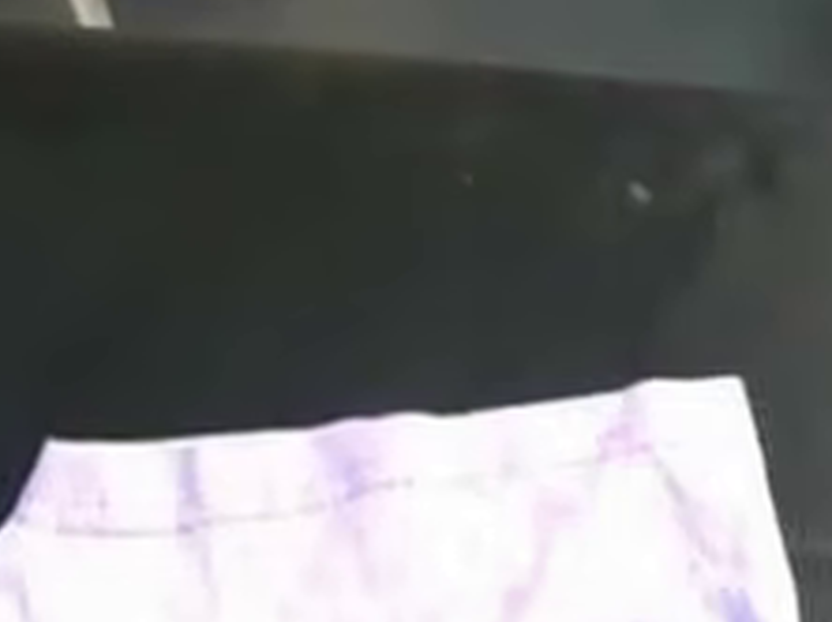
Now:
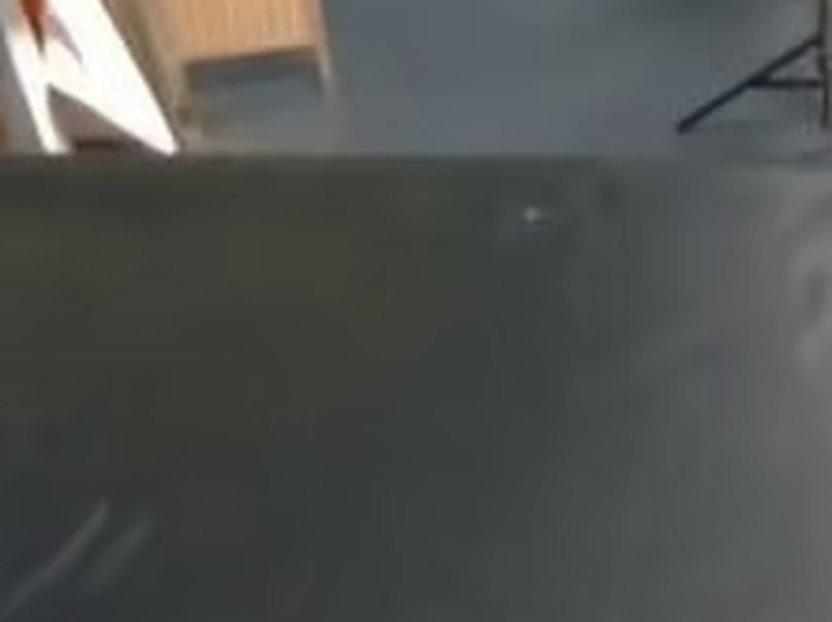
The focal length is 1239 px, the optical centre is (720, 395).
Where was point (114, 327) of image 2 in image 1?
out of view
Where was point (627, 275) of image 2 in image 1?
[794, 335]
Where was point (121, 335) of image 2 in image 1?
out of view
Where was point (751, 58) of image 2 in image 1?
out of view
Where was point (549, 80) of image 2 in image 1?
out of view
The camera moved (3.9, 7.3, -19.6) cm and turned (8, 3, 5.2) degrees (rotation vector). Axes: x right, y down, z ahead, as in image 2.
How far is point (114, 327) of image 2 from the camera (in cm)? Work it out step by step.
In image 1: out of view, so can't triangulate
Depth ≈ 47.5 cm
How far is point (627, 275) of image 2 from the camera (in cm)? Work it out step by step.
In image 1: (794, 335)
Lens distortion: small
With the camera's turn undone = (794, 335) rotated by (-8, -3, -5.2) degrees = (731, 505)
Disparity in y = 505 - 275 = 230 px
Pixels from centre = 505 - 395 = 110 px
Depth = (focal length · move down - pixels from centre · move ahead) / disparity = (1239 · 7.3 - 110 · (-19.6)) / 230 = (9044.7 - (-2156)) / 230 = 11200.7 / 230 = 48.7 cm
